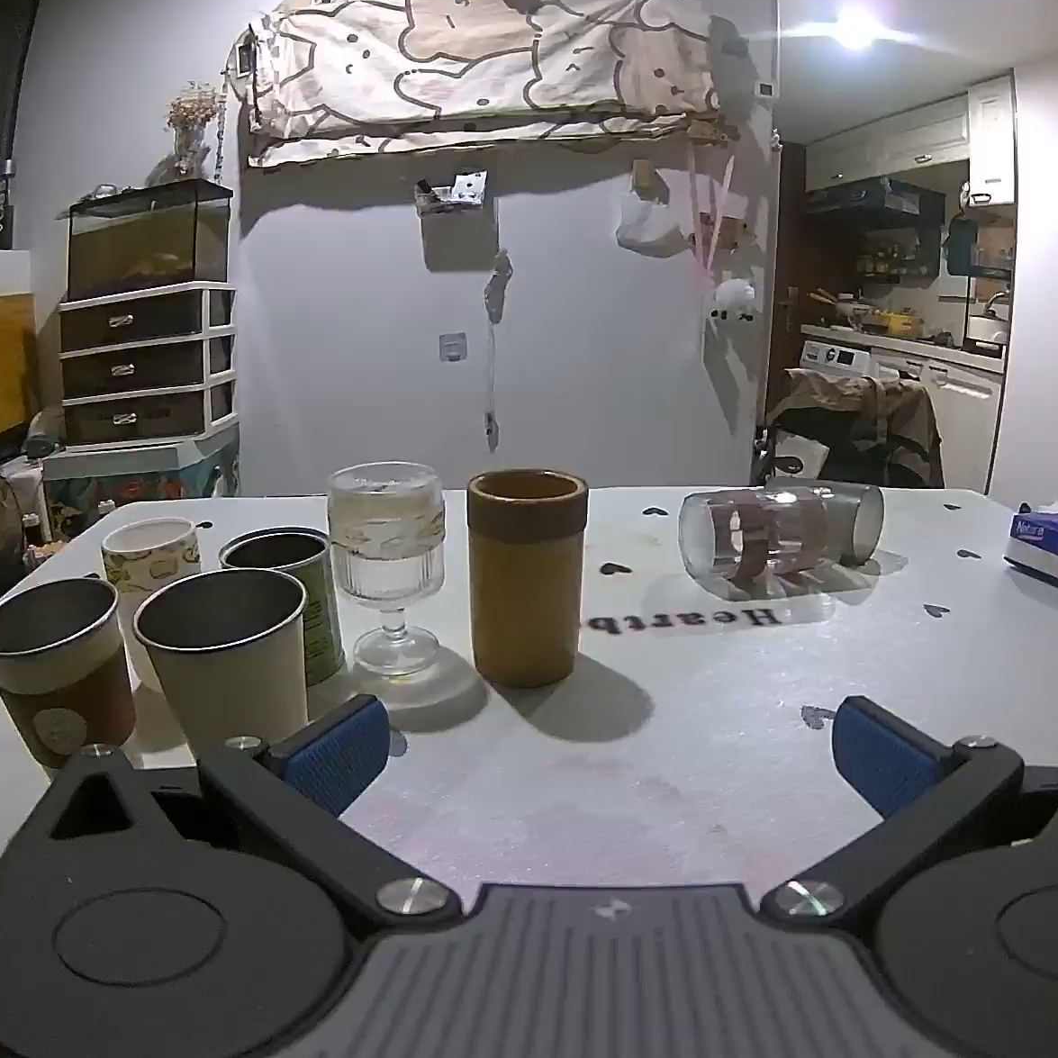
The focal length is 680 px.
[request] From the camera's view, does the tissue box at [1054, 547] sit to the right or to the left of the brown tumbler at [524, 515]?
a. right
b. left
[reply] a
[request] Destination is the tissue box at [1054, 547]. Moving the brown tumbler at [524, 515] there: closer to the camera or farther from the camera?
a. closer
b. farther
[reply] b
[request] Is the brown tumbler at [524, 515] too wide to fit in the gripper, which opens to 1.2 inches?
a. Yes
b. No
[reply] a
